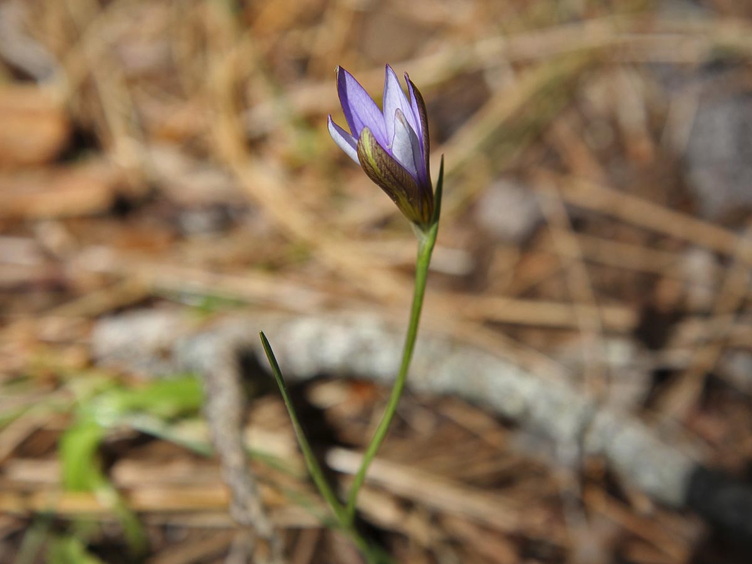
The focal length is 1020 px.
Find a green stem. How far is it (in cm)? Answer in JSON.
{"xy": [409, 343], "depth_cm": 13.3}
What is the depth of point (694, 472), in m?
0.183
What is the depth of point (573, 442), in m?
0.193
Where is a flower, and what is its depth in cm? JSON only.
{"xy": [388, 141], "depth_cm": 13.0}
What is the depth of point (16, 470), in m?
0.185
